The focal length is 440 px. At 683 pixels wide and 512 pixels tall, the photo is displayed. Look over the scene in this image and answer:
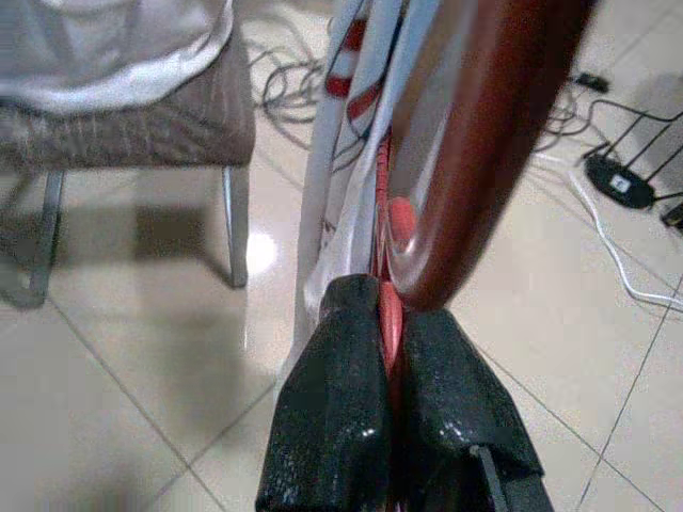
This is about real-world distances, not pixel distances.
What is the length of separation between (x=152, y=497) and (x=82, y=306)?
34.8 centimetres

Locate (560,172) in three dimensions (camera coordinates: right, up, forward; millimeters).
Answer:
(618, 241, 1219)

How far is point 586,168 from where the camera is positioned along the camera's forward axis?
1.25 metres

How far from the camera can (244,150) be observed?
0.55 meters

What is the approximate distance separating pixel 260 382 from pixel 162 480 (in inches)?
8.15

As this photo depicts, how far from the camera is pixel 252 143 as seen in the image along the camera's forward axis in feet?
1.82

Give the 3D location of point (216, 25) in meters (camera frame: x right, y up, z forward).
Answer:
(-0.167, 0.305, 0.564)

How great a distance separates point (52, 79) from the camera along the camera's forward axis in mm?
449

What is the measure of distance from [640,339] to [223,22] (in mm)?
1074

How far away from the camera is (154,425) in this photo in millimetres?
695

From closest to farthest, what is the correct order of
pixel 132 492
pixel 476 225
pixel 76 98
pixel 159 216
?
1. pixel 476 225
2. pixel 76 98
3. pixel 132 492
4. pixel 159 216

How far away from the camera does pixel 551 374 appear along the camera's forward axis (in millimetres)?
901

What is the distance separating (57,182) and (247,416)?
60.3 centimetres

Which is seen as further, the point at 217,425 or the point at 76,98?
the point at 217,425

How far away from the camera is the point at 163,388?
727 mm

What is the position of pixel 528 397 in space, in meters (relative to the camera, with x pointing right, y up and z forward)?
(0.374, -0.283, 0.865)

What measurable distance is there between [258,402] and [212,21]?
0.59m

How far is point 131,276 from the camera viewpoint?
0.81 meters

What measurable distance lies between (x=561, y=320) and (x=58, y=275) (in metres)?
1.04

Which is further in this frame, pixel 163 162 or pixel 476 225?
pixel 163 162

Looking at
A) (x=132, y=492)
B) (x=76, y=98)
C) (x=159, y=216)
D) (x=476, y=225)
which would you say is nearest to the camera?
(x=476, y=225)

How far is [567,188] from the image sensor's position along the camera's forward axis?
1.19 meters

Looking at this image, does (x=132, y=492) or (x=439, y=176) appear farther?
(x=132, y=492)
